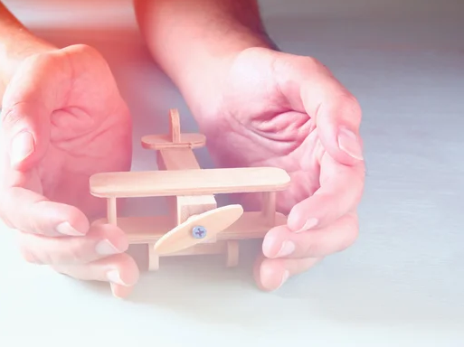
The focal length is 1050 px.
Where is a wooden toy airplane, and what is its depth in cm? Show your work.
Location: (191, 200)
Edges: (91, 189), (285, 216)
Apparent size = √((285 − 91)² + (216 − 189)²) = 196 px
Actual size ≈ 11.8 cm
Distance from the camera = focal length × actual size / apparent size = 1050 × 11.8 / 196 = 63.2 cm
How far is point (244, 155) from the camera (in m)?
0.763
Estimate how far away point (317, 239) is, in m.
0.626
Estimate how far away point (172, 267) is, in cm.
67.2
